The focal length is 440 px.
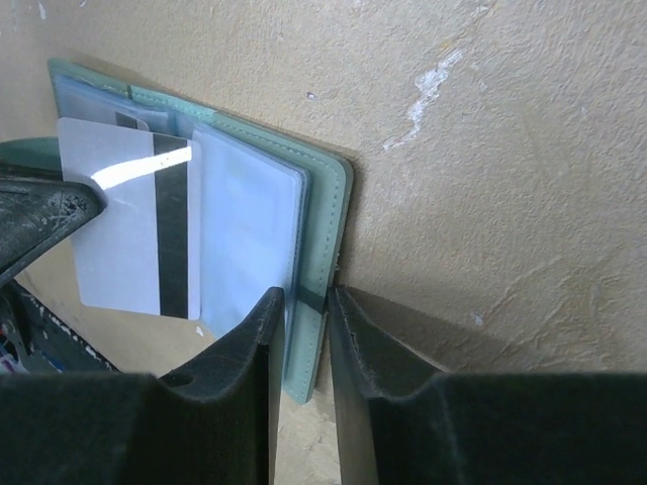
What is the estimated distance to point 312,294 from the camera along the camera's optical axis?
5.90 inches

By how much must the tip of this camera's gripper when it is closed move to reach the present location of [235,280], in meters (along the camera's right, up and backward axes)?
(-0.028, 0.003, -0.020)

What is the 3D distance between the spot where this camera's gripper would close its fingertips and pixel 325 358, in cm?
3.2

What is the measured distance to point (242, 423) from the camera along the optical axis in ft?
0.213

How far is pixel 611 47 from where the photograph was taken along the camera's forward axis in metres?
0.085

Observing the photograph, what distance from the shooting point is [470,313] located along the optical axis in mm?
124

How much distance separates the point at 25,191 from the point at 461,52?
15.3 cm

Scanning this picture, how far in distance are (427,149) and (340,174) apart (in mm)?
26

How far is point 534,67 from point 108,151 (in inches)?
5.65

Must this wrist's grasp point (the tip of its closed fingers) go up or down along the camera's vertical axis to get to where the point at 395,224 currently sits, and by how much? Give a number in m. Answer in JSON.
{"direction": "up", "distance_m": 0.023}

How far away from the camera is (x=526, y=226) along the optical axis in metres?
0.107

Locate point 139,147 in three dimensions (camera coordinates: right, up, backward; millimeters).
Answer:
(-69, 36, -162)

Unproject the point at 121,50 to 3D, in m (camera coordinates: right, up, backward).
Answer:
(-0.080, 0.076, -0.171)

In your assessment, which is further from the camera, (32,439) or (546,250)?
(546,250)

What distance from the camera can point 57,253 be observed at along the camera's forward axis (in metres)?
0.295

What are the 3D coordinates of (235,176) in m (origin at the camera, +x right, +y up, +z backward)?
(-0.030, 0.022, -0.149)

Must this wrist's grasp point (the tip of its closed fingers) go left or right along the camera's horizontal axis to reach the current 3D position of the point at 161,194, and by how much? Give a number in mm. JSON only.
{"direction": "left", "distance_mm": 57}

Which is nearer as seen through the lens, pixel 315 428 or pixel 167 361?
pixel 315 428

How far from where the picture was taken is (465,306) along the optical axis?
0.408 feet

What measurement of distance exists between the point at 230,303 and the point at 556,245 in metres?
0.120

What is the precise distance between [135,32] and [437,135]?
123 millimetres

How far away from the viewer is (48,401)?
3.2cm

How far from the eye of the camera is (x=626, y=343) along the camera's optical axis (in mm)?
103

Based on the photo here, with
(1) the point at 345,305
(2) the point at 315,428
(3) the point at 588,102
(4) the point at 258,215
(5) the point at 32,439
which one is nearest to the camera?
(5) the point at 32,439

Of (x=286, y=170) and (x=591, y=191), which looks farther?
(x=286, y=170)

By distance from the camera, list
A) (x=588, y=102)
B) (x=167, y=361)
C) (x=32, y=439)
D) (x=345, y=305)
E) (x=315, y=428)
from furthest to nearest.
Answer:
(x=167, y=361) → (x=315, y=428) → (x=345, y=305) → (x=588, y=102) → (x=32, y=439)

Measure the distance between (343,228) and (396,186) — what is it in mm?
23
